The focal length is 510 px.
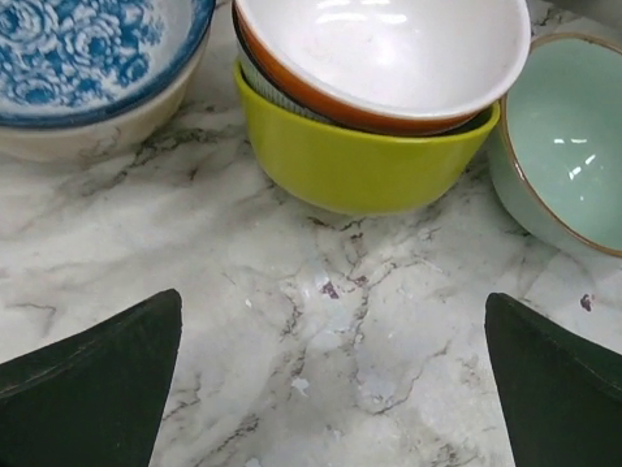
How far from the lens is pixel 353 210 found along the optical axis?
0.206 meters

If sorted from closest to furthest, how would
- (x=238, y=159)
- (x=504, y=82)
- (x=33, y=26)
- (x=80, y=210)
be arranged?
(x=504, y=82) < (x=33, y=26) < (x=80, y=210) < (x=238, y=159)

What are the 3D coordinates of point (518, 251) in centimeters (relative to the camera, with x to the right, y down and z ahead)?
(11.7, 1.0, 27.9)

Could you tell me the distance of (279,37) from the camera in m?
0.216

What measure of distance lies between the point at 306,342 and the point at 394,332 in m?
0.045

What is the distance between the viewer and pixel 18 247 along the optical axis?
222 mm

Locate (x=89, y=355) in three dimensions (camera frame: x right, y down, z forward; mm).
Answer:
(-43, 24, 102)

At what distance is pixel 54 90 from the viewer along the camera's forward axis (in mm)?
208

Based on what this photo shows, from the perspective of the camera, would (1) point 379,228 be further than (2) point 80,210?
Yes

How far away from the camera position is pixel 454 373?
0.249 m

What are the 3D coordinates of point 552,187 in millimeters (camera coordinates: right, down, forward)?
(143, -27, 290)

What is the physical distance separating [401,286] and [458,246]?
0.042 metres

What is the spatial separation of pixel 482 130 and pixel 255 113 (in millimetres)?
86

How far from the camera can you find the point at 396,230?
26.5 centimetres

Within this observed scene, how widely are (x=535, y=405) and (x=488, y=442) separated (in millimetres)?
157

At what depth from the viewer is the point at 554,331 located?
10.8 cm

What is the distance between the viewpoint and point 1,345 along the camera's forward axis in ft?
0.690

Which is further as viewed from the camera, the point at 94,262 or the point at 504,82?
the point at 94,262

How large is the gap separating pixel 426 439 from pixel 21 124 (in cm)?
20.8

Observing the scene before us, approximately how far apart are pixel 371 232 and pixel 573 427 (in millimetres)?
180

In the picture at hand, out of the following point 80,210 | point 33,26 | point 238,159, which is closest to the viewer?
point 33,26

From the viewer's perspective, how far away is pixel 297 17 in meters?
0.220
